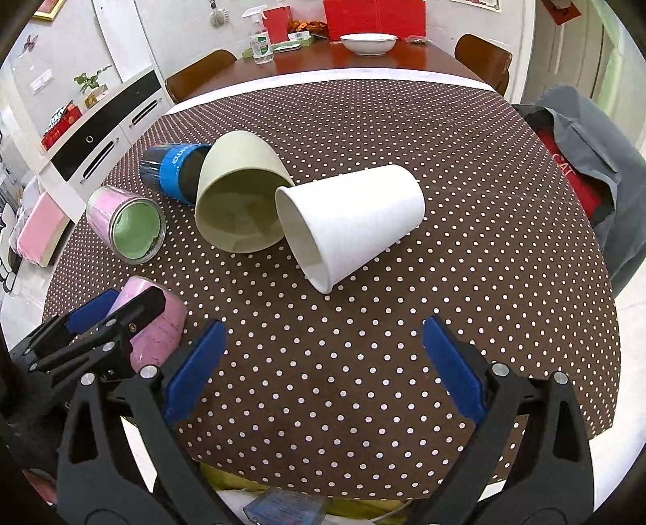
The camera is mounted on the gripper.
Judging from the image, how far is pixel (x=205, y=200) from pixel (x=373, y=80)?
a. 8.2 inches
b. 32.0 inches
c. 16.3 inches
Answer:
c. 16.3 inches
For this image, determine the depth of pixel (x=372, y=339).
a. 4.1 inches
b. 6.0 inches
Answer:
b. 6.0 inches
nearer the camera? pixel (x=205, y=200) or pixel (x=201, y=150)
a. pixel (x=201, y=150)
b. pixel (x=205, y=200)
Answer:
b. pixel (x=205, y=200)
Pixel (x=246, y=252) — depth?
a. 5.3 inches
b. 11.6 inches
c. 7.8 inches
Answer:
c. 7.8 inches
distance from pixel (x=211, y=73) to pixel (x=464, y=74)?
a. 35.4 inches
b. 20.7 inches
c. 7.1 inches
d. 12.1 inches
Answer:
a. 35.4 inches
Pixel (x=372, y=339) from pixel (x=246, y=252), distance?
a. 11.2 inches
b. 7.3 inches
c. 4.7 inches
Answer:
c. 4.7 inches
